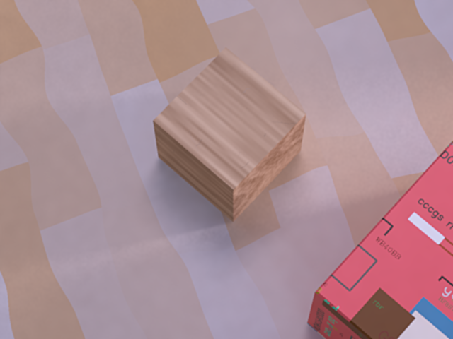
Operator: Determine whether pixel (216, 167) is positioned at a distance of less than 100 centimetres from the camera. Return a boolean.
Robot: True
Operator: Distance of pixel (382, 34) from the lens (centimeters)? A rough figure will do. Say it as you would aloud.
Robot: Fifty-nine centimetres
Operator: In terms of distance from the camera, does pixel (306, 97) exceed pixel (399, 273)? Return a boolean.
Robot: True
